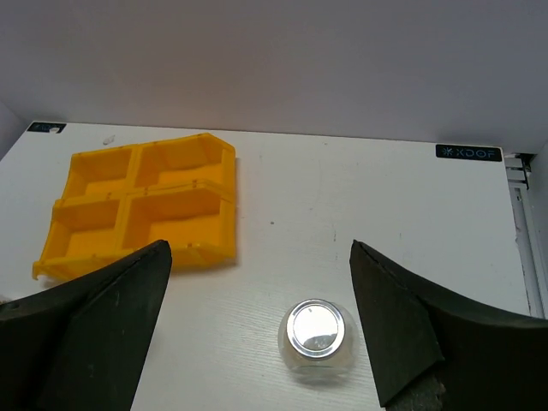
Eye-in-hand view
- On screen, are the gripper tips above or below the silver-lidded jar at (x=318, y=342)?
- In the frame, the gripper tips are above the silver-lidded jar at (x=318, y=342).
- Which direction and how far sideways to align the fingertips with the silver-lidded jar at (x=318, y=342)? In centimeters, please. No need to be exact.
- I'd say 6 cm right.
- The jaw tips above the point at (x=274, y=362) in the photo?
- Yes.
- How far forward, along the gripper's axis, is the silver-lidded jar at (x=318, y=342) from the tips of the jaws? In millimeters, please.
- 42 mm in the pointing direction.
